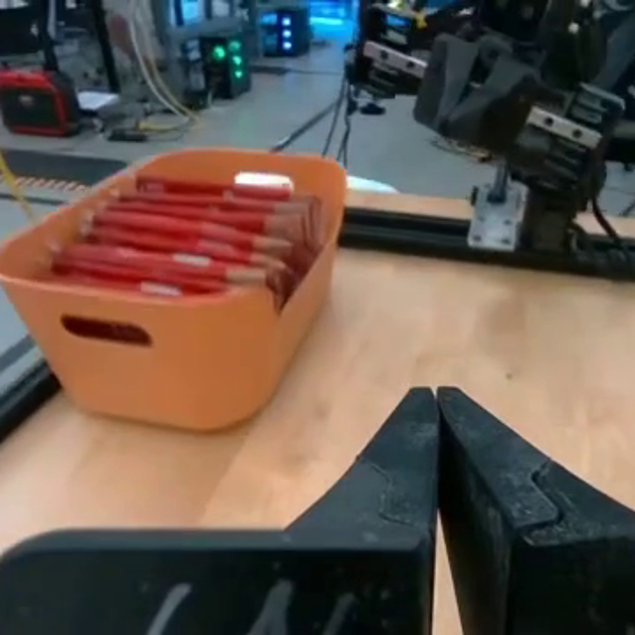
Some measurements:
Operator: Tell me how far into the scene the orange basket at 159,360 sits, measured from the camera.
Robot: Maybe 34.7 centimetres.
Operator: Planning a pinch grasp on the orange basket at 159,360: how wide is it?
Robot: Just about 27.0 centimetres.
